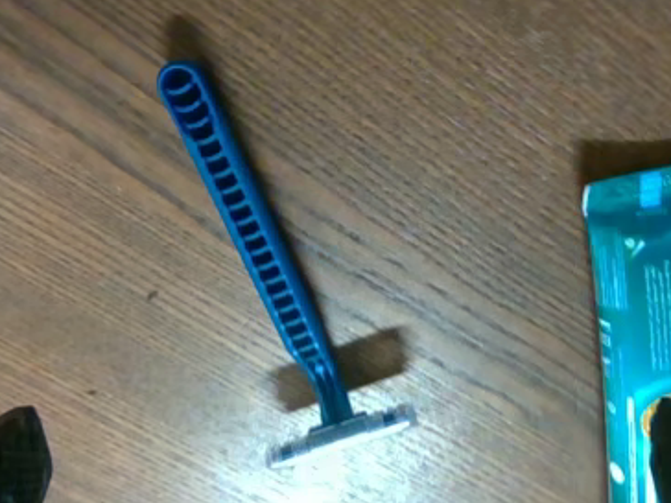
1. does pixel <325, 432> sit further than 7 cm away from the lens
Yes.
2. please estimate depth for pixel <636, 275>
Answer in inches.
That's 6.1 in.
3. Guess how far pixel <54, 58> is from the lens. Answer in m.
I'd say 0.147 m.
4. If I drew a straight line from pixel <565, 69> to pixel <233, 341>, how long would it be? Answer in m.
It comes to 0.117 m.
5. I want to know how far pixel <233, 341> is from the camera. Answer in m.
Approximately 0.176 m.
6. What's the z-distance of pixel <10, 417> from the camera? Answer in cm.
It's about 8.9 cm away.
